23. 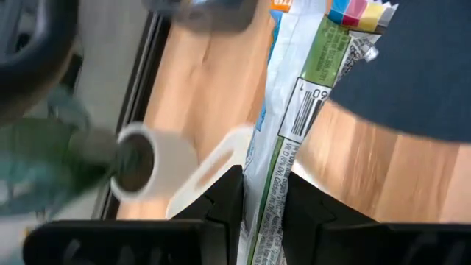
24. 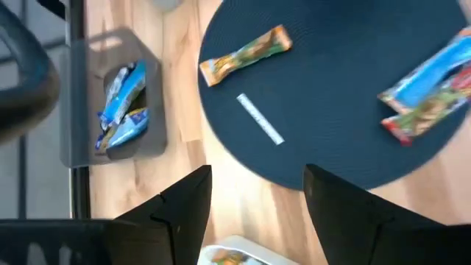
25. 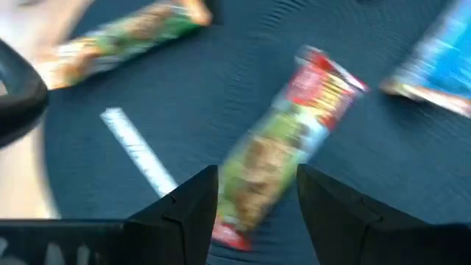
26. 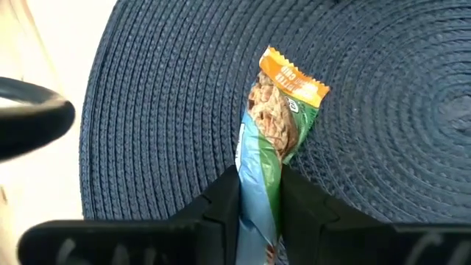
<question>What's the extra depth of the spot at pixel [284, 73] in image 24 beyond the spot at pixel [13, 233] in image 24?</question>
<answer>32.4 centimetres</answer>
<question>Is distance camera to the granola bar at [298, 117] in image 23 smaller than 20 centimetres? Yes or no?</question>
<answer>Yes</answer>
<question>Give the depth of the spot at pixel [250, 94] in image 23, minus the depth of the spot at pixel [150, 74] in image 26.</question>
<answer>18.3 centimetres</answer>
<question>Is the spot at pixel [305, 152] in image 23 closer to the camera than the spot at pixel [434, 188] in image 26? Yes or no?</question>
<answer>No</answer>
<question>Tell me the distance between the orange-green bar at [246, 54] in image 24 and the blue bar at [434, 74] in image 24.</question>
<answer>24.6 centimetres</answer>
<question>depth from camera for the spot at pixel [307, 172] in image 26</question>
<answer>10.7 centimetres</answer>
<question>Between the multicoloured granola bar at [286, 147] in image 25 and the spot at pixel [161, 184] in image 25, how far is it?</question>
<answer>8.3 centimetres</answer>
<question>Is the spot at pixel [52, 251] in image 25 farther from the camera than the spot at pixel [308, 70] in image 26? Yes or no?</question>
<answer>No</answer>
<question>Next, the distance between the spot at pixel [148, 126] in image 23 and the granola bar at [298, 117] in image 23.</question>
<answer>36.6 centimetres</answer>
